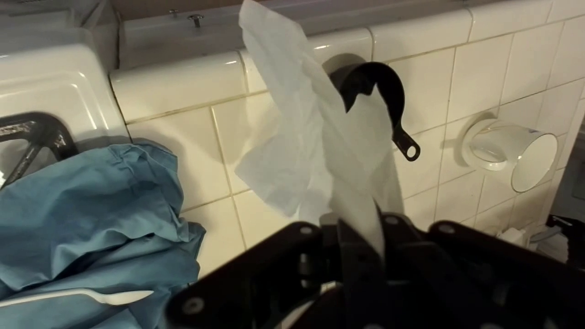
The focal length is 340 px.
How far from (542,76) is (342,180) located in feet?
1.827

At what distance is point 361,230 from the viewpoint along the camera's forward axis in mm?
123

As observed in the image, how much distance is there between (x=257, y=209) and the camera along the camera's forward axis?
0.419m

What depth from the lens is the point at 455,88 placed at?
0.473 m

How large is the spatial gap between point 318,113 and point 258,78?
19.5 cm

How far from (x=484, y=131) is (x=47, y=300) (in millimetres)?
563

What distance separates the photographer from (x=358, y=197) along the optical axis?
0.150m

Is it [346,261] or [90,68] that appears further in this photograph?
[90,68]

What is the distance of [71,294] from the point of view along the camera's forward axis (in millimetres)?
291

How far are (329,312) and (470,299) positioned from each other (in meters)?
0.034

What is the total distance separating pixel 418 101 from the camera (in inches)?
17.90

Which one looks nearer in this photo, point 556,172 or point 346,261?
point 346,261

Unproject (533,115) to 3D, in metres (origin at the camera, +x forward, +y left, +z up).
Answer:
(0.574, -0.409, 0.088)

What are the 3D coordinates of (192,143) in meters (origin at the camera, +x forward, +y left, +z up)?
(0.346, 0.105, 0.024)

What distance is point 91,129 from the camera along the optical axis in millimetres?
291

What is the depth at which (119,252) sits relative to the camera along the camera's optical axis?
12.41 inches

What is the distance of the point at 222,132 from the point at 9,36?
194 mm

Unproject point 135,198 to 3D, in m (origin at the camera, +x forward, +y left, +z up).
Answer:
(0.315, 0.149, -0.031)

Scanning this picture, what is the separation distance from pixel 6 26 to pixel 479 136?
58.1cm

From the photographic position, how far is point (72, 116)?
0.280 m

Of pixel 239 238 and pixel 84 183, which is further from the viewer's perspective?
pixel 239 238

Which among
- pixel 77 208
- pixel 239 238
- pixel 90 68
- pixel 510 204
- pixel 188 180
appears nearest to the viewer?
pixel 90 68

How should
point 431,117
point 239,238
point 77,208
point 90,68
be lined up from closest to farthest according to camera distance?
point 90,68, point 77,208, point 239,238, point 431,117
